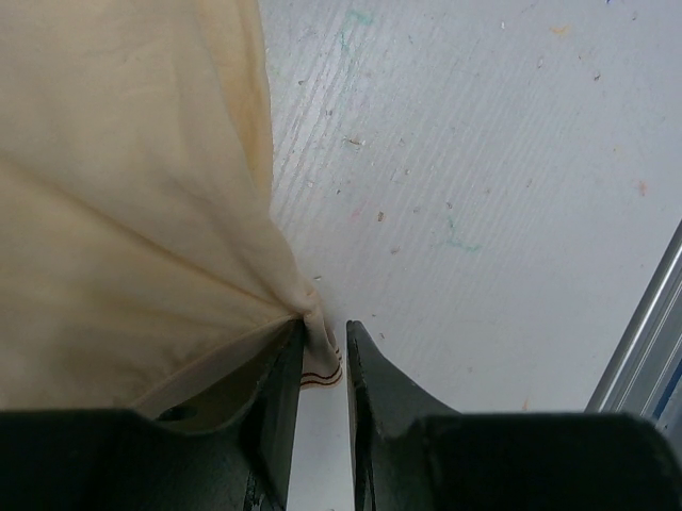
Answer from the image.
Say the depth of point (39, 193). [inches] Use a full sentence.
The camera's distance to point (39, 193) comes out to 4.1 in.
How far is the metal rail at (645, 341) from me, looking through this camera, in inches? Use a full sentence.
The metal rail at (645, 341) has a depth from the camera of 10.0 in.
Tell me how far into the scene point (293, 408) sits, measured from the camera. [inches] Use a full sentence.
The estimated depth of point (293, 408) from the camera is 4.8 in.
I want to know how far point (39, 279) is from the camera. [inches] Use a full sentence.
Point (39, 279) appears at a camera distance of 4.3 in.
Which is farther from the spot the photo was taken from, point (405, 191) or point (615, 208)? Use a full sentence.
Between point (405, 191) and point (615, 208), the object deeper in the scene is point (615, 208).
